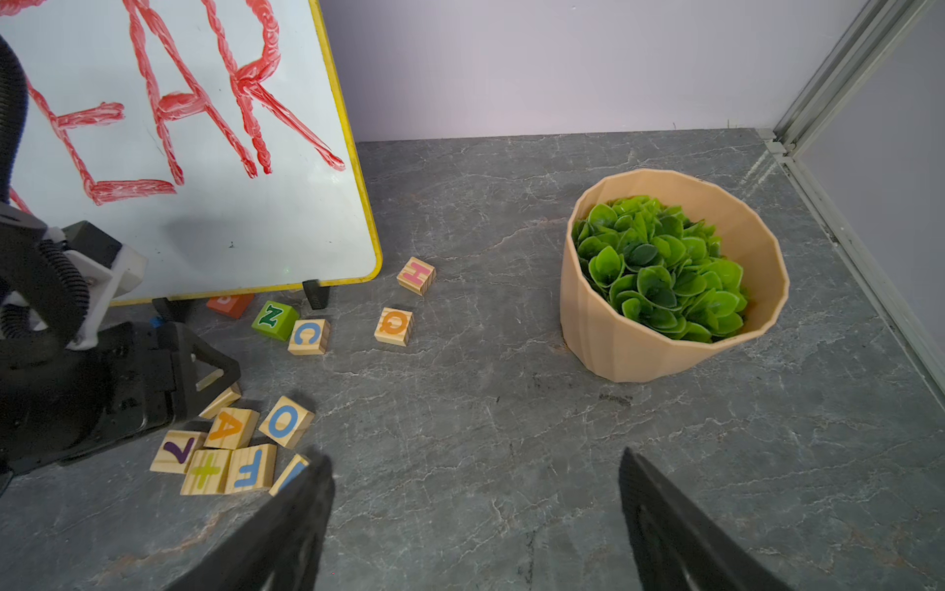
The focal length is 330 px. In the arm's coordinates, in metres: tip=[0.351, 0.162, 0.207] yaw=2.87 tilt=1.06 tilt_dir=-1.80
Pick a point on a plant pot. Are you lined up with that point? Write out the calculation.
Plant pot: pixel (665, 328)
Spot straight below the gripper: (491, 509)
Offset right in the picture ~ 0.109 m
Offset up in the picture ~ 0.083 m
Picture right, in the arm's axes = (cos(yaw), sin(yaw)) = (cos(2.87), sin(2.87)) = (-0.963, 0.268)
Picture up, in the arm's axes = (-sin(yaw), cos(yaw)) = (-0.268, -0.963)
Move = offset right * picture right + offset up * picture up = 0.109 * (-0.963, 0.268) + 0.083 * (-0.268, -0.963) = (-0.127, -0.051) m
New position = tip + move = (0.351, 0.162) + (-0.127, -0.051) = (0.224, 0.111) m
Length of the move = sqrt((-0.127)**2 + (-0.051)**2) = 0.137 m
Lined up (within 0.02 m)? 0.137 >= 0.02, so no
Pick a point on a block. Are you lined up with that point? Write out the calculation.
Block: pixel (230, 427)
Spot straight below the gripper: (491, 509)
Offset right in the picture ~ -0.219 m
Offset up in the picture ~ 0.052 m
Picture right, in the arm's axes = (cos(yaw), sin(yaw)) = (cos(2.87), sin(2.87)) = (-0.963, 0.268)
Picture up, in the arm's axes = (-sin(yaw), cos(yaw)) = (-0.268, -0.963)
Move = offset right * picture right + offset up * picture up = -0.219 * (-0.963, 0.268) + 0.052 * (-0.268, -0.963) = (0.197, -0.109) m
New position = tip + move = (0.351, 0.162) + (0.197, -0.109) = (0.548, 0.053) m
Length of the move = sqrt(0.197**2 + (-0.109)**2) = 0.225 m
Lined up (within 0.02 m)? 0.225 >= 0.02, so no
